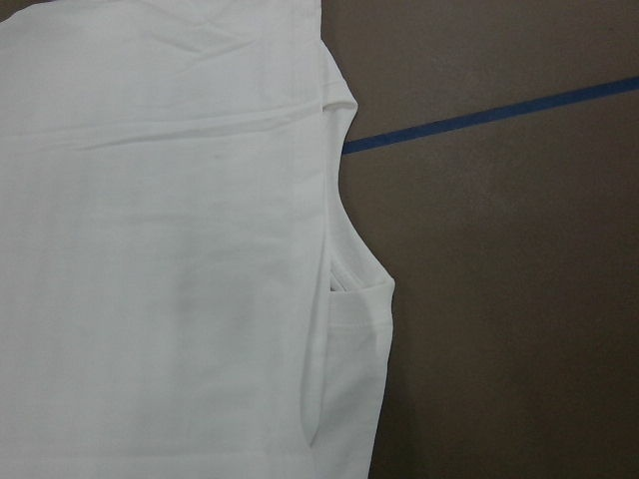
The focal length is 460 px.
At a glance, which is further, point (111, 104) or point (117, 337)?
point (111, 104)

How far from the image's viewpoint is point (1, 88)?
0.44 meters

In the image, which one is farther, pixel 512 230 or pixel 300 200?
pixel 300 200

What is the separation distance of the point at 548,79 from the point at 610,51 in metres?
0.05

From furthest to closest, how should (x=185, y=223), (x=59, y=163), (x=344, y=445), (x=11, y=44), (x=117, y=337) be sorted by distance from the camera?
(x=11, y=44), (x=59, y=163), (x=185, y=223), (x=117, y=337), (x=344, y=445)

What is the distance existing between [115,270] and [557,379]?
291 millimetres

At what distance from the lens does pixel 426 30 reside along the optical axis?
367mm

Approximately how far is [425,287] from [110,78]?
1.102ft

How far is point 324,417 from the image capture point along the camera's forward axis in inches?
10.37

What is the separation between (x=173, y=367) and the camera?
292 mm

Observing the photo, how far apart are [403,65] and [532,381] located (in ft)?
0.79

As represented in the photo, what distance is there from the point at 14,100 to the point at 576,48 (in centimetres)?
48.1

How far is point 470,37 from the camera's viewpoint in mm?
355

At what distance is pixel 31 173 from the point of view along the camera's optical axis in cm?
38.5

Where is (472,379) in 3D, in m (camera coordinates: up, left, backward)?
(-0.079, -0.085, -0.257)

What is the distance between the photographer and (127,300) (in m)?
0.32

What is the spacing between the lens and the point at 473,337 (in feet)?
0.87

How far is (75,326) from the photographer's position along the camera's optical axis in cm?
31.7

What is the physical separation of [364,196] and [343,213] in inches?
0.75

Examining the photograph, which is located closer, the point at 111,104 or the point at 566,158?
the point at 566,158

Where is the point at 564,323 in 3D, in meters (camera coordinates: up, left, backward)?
(-0.048, -0.137, -0.260)

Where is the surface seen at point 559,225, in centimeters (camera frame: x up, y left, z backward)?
(0.8, -14.6, -28.3)

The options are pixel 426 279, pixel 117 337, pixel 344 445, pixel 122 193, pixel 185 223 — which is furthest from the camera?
pixel 122 193
